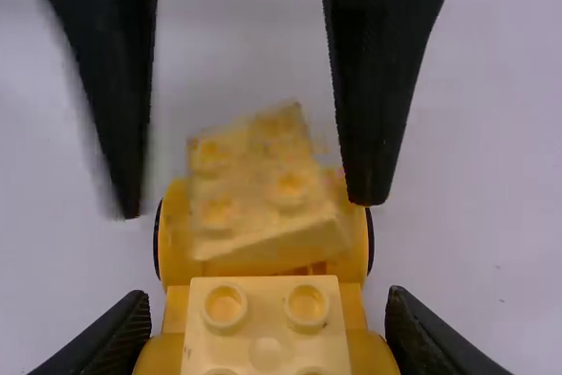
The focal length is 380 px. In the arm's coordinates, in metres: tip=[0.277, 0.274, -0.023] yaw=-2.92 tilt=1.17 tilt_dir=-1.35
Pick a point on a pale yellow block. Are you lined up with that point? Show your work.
Pale yellow block: pixel (261, 332)
Spot straight below the gripper: (266, 311)
Error right in the picture ≈ -0.001 m
Error up in the picture ≈ -0.012 m
Picture right, in the arm's axes = (cos(yaw), sin(yaw)) = (cos(-2.92), sin(-2.92)) = (-0.976, -0.220)
Picture up, in the arm's axes = (-sin(yaw), cos(yaw)) = (0.220, -0.976)
Move = error right × picture right + error up × picture up = -0.001 × (-0.976, -0.220) + (-0.012) × (0.220, -0.976) = (-0.002, 0.012) m
Target = tip + move = (0.277, 0.274) + (-0.002, 0.012) = (0.275, 0.286) m
Length of the move = √((-0.002)² + 0.012²) = 0.012 m
Lined up (within 0.02 m)? 0.012 < 0.02, so yes
